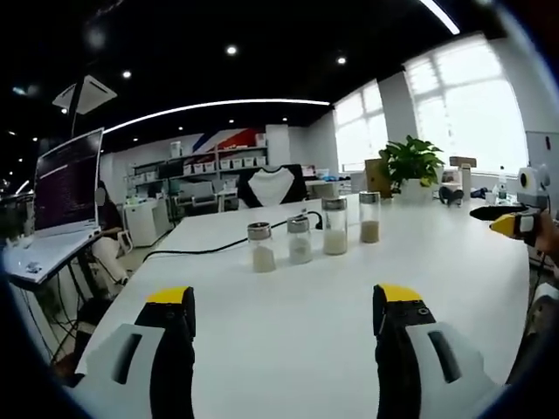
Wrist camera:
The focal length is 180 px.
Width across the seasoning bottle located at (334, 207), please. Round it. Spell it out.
Five centimetres
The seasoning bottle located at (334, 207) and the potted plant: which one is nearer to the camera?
The seasoning bottle
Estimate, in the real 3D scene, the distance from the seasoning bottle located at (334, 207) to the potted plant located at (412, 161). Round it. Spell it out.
Seventy-three centimetres
